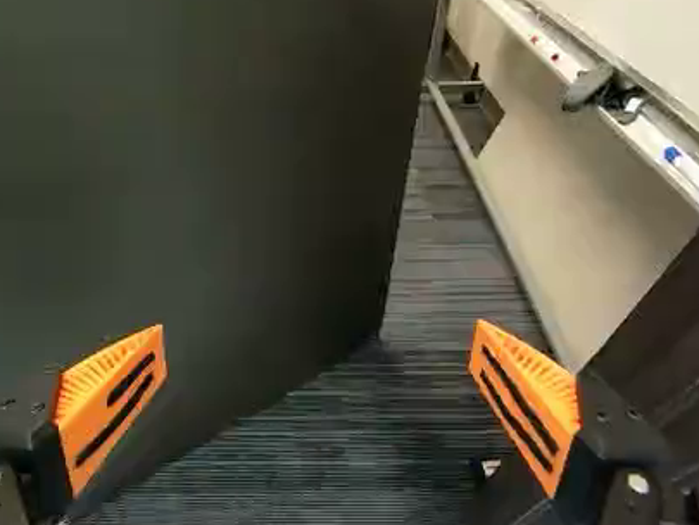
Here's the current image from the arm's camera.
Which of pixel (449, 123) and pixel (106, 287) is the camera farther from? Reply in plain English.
Farther: pixel (449, 123)
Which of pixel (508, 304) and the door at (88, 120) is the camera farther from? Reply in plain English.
Farther: pixel (508, 304)
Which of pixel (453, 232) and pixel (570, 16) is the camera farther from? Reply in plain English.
Farther: pixel (453, 232)
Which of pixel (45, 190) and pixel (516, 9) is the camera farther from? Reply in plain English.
Farther: pixel (516, 9)
